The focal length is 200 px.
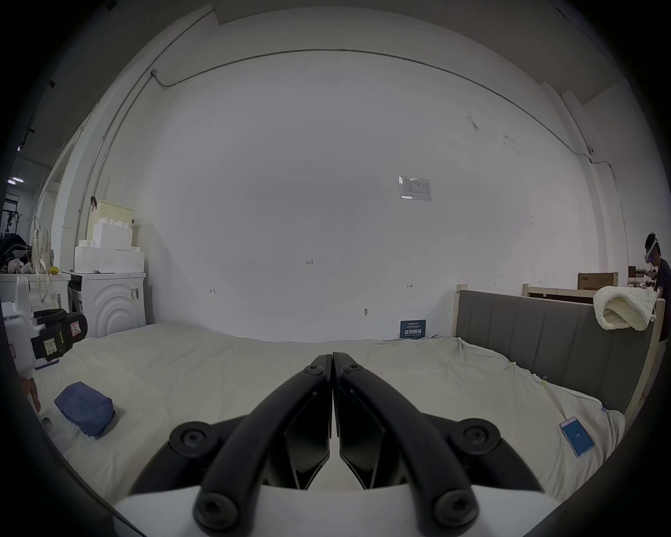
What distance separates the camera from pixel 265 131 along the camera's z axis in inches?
45.39

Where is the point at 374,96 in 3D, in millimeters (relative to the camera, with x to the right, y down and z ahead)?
(308, -1379, 1179)

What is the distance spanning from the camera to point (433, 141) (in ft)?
3.90

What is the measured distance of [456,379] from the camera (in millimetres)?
566

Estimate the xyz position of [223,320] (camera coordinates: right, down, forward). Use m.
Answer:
(-0.723, 0.329, 1.118)

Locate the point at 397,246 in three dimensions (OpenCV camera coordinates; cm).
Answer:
(37.4, -13.4, 116.7)

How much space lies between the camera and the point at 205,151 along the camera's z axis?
1.14 metres

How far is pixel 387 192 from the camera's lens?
1172 mm

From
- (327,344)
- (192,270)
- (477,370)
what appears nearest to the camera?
(477,370)

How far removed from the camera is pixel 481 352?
0.69m

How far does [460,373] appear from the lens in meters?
0.60

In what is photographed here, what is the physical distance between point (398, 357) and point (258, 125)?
1737 mm

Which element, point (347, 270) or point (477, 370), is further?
point (347, 270)

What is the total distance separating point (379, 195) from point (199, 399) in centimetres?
132.4

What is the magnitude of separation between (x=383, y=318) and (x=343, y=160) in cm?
102.6

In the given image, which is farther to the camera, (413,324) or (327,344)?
(413,324)

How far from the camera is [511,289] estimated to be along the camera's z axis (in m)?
1.19

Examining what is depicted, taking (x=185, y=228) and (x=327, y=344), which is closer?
(x=327, y=344)

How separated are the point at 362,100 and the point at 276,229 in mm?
1213

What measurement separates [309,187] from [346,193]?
0.763 feet

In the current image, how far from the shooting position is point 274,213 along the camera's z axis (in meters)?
1.15

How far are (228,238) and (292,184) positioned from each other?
0.53m

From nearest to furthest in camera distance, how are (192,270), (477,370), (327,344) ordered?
(477,370), (327,344), (192,270)
